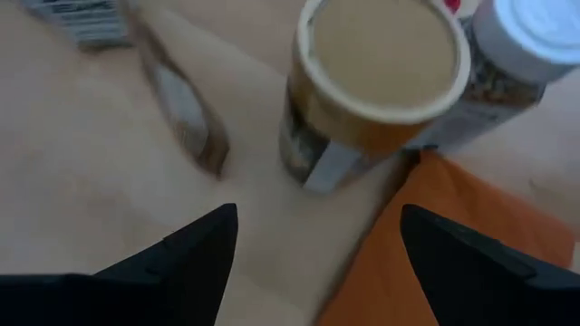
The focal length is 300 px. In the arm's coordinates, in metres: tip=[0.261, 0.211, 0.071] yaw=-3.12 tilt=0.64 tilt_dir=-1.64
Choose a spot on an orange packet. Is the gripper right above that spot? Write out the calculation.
Orange packet: pixel (384, 272)
Where the gripper would land: (300, 228)
Offset right in the picture ≈ 0.049 m
Offset up in the picture ≈ -0.026 m
Picture right, in the arm's axes = (cos(yaw), sin(yaw)) = (cos(-3.12), sin(-3.12)) = (-1.000, -0.022)
Picture up, in the arm's axes = (-sin(yaw), cos(yaw)) = (0.022, -1.000)
Move = offset right × picture right + offset up × picture up = 0.049 × (-1.000, -0.022) + (-0.026) × (0.022, -1.000) = (-0.050, 0.025) m
New position = tip + move = (0.261, 0.211) + (-0.050, 0.025) = (0.211, 0.236) m
Distance to move = √((-0.050)² + 0.025²) = 0.056 m
Lined up (within 0.02 m)? 0.056 ≥ 0.02, so no
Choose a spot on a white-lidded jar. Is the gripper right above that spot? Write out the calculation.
White-lidded jar: pixel (531, 41)
Where the gripper would land: (300, 228)
Offset right in the picture ≈ 0.076 m
Offset up in the picture ≈ 0.060 m
Picture right, in the arm's axes = (cos(yaw), sin(yaw)) = (cos(-3.12), sin(-3.12)) = (-1.000, -0.022)
Picture up, in the arm's axes = (-sin(yaw), cos(yaw)) = (0.022, -1.000)
Move = offset right × picture right + offset up × picture up = 0.076 × (-1.000, -0.022) + 0.060 × (0.022, -1.000) = (-0.075, -0.062) m
New position = tip + move = (0.261, 0.211) + (-0.075, -0.062) = (0.186, 0.149) m
Distance to move = √((-0.075)² + (-0.062)²) = 0.097 m
Lined up (within 0.02 m)? 0.097 ≥ 0.02, so no
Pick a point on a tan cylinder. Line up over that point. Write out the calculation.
Tan cylinder: pixel (376, 86)
Where the gripper would land: (300, 228)
Offset right in the picture ≈ 0.014 m
Offset up in the picture ≈ 0.036 m
Picture right, in the arm's axes = (cos(yaw), sin(yaw)) = (cos(-3.12), sin(-3.12)) = (-1.000, -0.022)
Picture up, in the arm's axes = (-sin(yaw), cos(yaw)) = (0.022, -1.000)
Move = offset right × picture right + offset up × picture up = 0.014 × (-1.000, -0.022) + 0.036 × (0.022, -1.000) = (-0.013, -0.036) m
New position = tip + move = (0.261, 0.211) + (-0.013, -0.036) = (0.248, 0.175) m
Distance to move = √((-0.013)² + (-0.036)²) = 0.038 m
Already lined up (within 0.02 m)? 0.038 ≥ 0.02, so no
